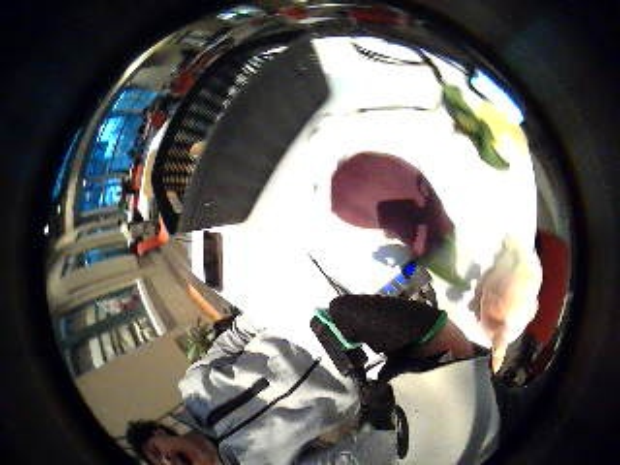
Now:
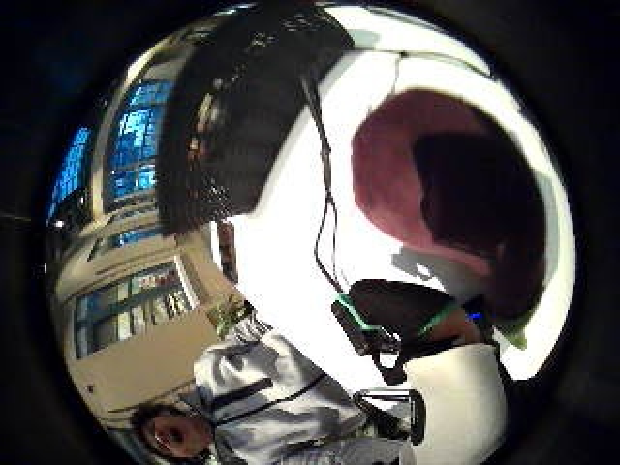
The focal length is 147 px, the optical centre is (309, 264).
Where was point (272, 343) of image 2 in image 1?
[259, 347]
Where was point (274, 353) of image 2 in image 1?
[263, 356]
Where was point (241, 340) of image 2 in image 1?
[225, 351]
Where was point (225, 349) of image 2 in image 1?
[210, 364]
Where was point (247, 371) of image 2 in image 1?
[239, 377]
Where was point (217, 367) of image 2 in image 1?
[208, 378]
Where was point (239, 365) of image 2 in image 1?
[230, 374]
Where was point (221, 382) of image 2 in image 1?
[215, 393]
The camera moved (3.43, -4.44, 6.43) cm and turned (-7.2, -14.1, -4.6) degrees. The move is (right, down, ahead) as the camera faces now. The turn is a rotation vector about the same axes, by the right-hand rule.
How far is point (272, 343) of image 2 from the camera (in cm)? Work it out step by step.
Match in image 1: (259, 347)
Lens distortion: too large to triangulate
Estimated depth: about 36.0 cm
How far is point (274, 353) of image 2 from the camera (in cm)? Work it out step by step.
Match in image 1: (263, 356)
Lens distortion: too large to triangulate
Estimated depth: about 34.5 cm
